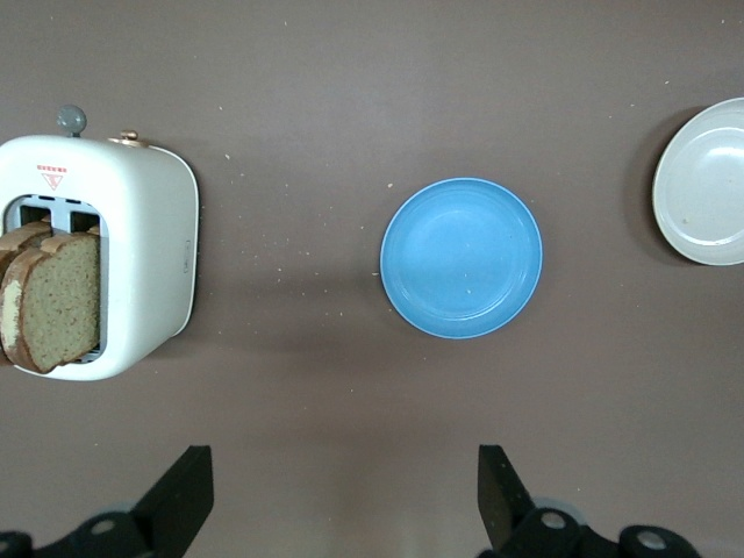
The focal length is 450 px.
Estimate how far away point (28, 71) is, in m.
0.506
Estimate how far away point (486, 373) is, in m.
0.606
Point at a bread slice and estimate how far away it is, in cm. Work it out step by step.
Position in the image: (50, 291)
Edges: (49, 238), (49, 371)
Apparent size = 371 - 238 = 133 px
Physical size ≈ 10.9 cm
Depth = focal length · physical size / apparent size = 450 · 10.9 / 133 = 36.9 cm
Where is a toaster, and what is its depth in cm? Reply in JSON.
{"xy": [122, 185], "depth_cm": 38.6}
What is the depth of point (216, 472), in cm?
62.6
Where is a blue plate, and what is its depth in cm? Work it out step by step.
Position in the image: (460, 256)
Edges: (380, 258), (541, 258)
Apparent size = 541 - 380 = 161 px
Physical size ≈ 19.7 cm
Depth = focal length · physical size / apparent size = 450 · 19.7 / 161 = 55.1 cm
